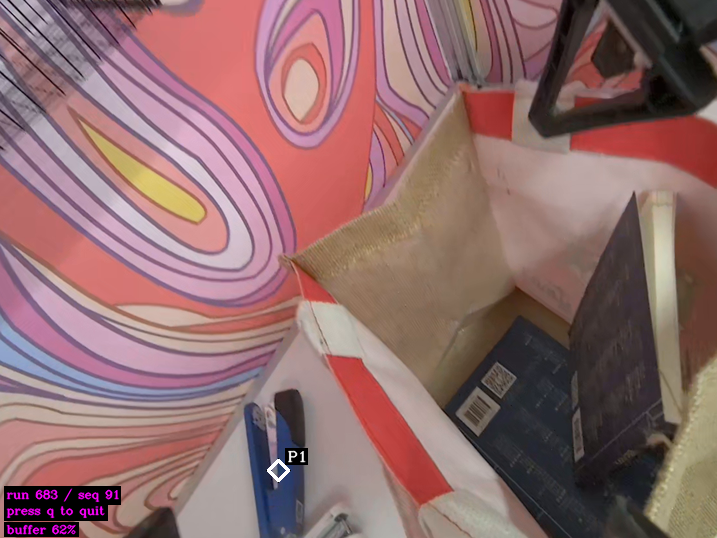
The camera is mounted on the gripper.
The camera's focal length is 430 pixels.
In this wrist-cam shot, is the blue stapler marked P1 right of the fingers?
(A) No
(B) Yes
A
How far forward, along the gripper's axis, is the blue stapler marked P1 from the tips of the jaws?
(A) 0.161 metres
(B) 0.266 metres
B
